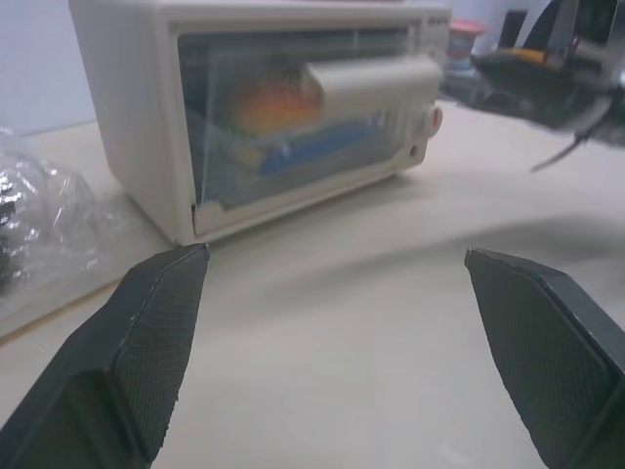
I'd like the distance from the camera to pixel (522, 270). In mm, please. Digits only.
79
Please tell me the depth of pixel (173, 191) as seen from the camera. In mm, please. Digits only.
259
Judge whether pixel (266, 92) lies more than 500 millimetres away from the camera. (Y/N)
N.
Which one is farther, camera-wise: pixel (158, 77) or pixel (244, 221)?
pixel (244, 221)
